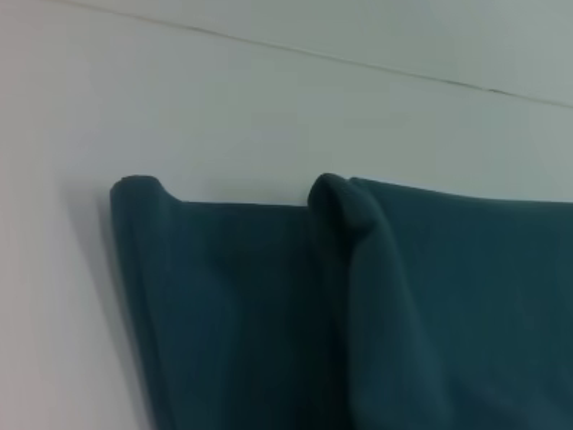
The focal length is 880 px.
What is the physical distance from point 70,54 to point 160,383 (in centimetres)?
13.8

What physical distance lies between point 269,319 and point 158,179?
6.3cm

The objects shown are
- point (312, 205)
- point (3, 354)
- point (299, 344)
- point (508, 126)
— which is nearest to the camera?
point (3, 354)

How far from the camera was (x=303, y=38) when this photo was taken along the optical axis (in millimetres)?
408

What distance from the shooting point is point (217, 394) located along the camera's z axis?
25.0 centimetres

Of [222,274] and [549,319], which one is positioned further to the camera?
[549,319]

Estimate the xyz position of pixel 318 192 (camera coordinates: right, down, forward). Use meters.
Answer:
(0.011, -0.008, 0.318)

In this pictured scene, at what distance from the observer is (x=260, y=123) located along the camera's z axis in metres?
0.349

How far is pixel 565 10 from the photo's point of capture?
59.2cm

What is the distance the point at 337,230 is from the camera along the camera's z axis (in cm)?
31.3

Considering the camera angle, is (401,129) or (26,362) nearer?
(26,362)

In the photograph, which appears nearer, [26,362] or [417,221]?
[26,362]

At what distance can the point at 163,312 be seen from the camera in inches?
10.29

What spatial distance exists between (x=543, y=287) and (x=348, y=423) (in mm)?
134

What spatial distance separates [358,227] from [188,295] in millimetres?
68

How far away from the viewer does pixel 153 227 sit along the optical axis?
283 mm

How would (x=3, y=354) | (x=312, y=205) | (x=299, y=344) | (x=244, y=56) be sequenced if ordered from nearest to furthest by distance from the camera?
(x=3, y=354)
(x=299, y=344)
(x=312, y=205)
(x=244, y=56)

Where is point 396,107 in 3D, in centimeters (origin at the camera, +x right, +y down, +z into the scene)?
(5.1, -5.0, 40.5)

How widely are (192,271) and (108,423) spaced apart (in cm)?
5.9

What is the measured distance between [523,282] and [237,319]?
0.456 feet

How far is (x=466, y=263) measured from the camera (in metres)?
0.345

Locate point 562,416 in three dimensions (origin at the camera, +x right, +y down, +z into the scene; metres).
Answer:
(0.096, 0.071, 0.306)

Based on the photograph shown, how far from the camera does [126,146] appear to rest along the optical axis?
306 mm
